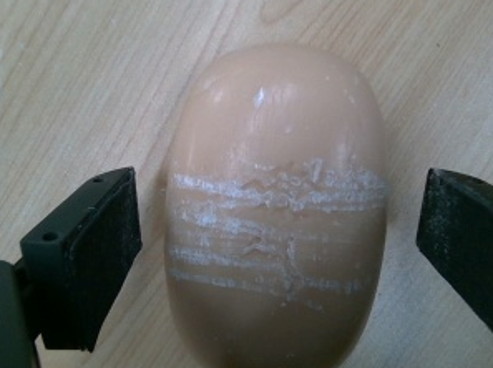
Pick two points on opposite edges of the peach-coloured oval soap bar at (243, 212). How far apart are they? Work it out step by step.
Real span ≈ 4.8 cm
Opposite edges: (166, 212), (384, 212)
Span in pixels = 384 - 166 = 218 px
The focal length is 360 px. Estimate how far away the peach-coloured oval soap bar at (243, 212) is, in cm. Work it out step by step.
Depth = focal length × real span / span in pixels = 360 × 4.8 / 218 = 7.9 cm
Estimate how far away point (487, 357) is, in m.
0.116
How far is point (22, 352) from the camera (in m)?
0.048
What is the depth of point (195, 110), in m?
0.081
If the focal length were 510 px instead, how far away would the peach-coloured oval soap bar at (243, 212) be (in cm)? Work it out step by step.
Depth = focal length × real span / span in pixels = 510 × 4.8 / 218 = 11.2 cm
